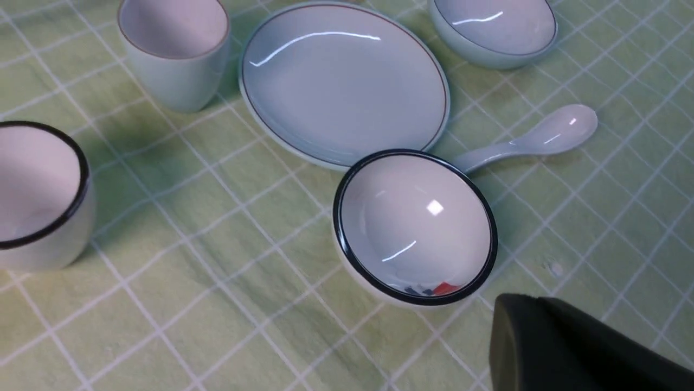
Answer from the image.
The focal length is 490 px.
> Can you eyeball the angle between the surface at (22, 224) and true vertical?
roughly 22 deg
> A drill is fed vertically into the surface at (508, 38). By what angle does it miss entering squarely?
roughly 1 deg
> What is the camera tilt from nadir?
roughly 32 deg
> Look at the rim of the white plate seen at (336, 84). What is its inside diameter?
roughly 6.4 inches
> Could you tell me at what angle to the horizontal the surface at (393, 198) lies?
roughly 33 deg
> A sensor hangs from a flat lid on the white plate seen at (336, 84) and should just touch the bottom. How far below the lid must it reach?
roughly 0.5 inches
